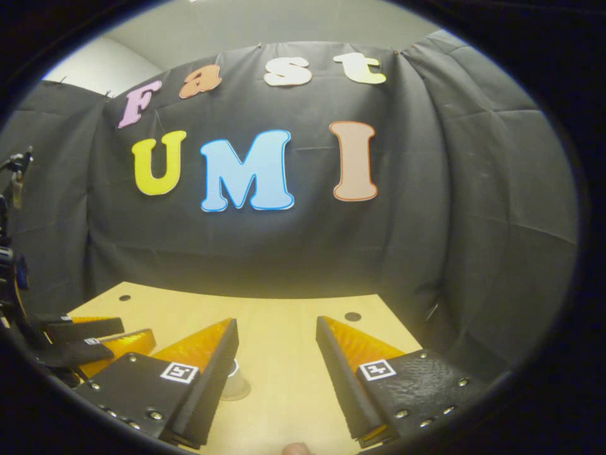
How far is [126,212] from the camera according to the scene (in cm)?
69.7

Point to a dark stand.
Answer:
(3,259)

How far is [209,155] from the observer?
68.0cm

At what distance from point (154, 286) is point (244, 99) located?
1021mm

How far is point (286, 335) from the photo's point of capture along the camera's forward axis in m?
0.464

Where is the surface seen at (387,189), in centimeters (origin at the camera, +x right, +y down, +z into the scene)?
(29.7, -15.0, 65.6)

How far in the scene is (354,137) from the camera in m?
0.609

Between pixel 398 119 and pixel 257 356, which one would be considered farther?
pixel 398 119

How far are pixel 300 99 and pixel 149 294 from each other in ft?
3.352

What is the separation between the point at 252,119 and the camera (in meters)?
0.652

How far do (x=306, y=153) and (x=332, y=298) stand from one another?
0.586 meters

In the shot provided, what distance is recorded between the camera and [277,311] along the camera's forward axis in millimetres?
592

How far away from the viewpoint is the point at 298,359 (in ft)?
1.213

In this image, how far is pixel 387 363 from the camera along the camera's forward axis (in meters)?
0.070

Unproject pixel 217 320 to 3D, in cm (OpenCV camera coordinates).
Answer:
(-24.2, 30.9, 50.0)

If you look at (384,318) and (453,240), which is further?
(453,240)

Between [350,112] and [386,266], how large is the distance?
0.644m

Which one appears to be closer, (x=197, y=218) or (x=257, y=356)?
(x=257, y=356)
